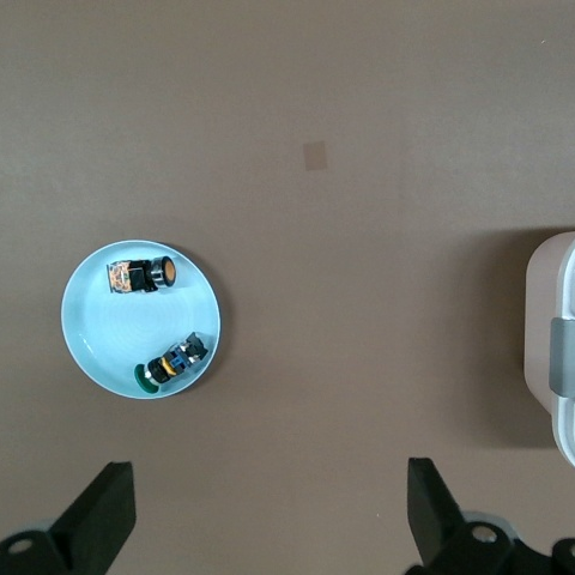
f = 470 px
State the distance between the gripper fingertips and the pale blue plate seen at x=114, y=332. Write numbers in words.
seventeen inches
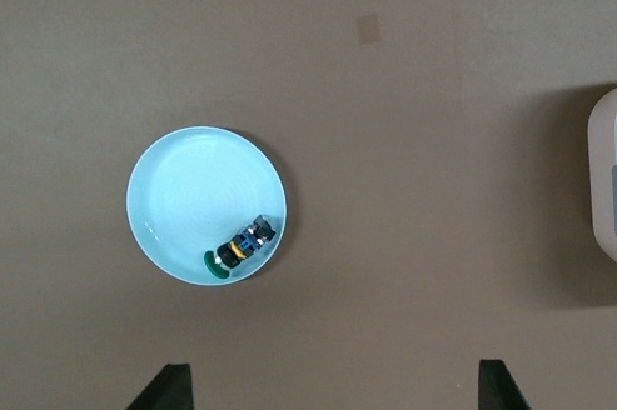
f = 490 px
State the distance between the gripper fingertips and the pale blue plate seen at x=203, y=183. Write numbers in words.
seventeen inches
